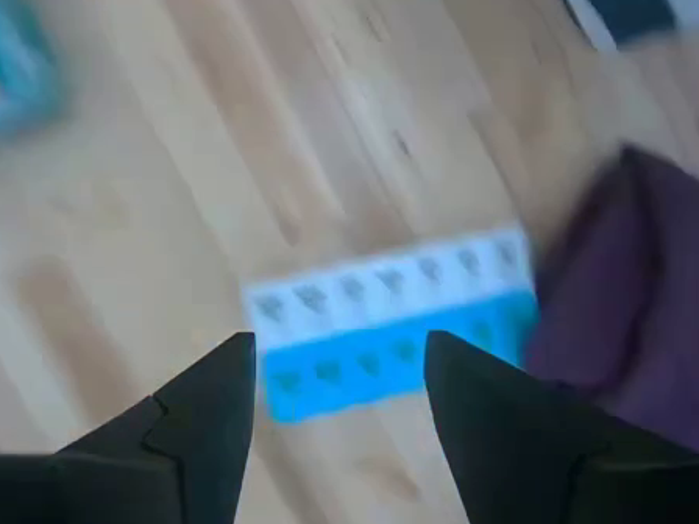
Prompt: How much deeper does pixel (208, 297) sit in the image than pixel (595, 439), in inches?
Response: 11.0 inches

